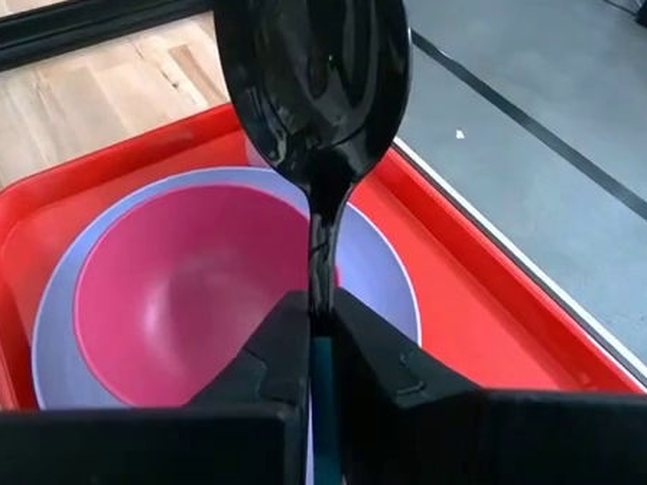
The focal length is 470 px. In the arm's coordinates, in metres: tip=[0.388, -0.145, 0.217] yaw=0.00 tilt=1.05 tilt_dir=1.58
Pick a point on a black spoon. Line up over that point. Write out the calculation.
Black spoon: at (314, 72)
Where the gripper would land: (311, 304)
Offset right in the image ≈ -0.001 m
Offset up in the image ≈ 0.032 m
Image right, in the arm's axes = (cos(yaw), sin(yaw)) = (cos(0.00), sin(0.00)) = (1.000, 0.000)
Image up, in the arm's axes = (-sin(yaw), cos(yaw)) = (0.000, 1.000)
Move = offset right × image right + offset up × image up = -0.001 × (1.000, 0.000) + 0.032 × (0.000, 1.000) = (-0.001, 0.032) m
Goal = tip + move = (0.388, -0.145) + (-0.001, 0.032) = (0.387, -0.113) m
Length of the move = √((-0.001)² + 0.032²) = 0.032 m
Lined up to begin with (within 0.02 m)? 0.032 ≥ 0.02, so no
